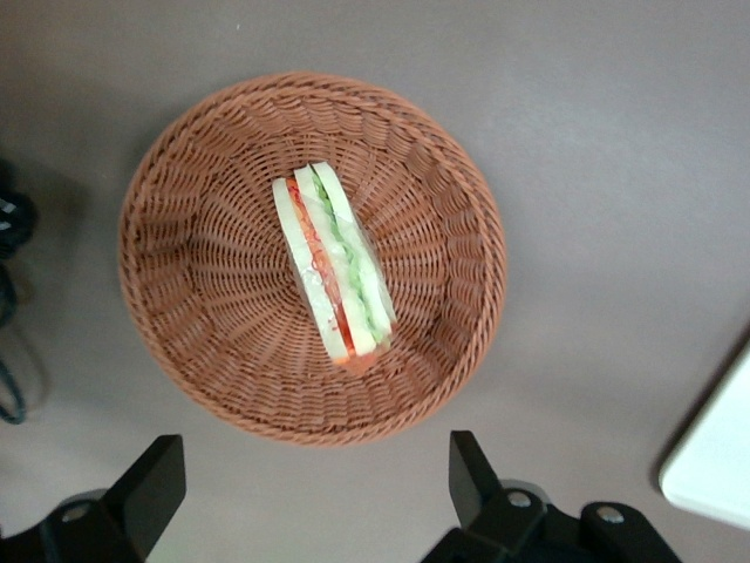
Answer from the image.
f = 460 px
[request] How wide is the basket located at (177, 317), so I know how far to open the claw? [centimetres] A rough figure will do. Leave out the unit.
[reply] 29
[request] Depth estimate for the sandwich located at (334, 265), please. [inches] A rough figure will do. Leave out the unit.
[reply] 12
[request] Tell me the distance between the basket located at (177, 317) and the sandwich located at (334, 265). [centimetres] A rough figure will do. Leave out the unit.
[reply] 17
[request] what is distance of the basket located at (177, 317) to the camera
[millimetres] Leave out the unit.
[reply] 381
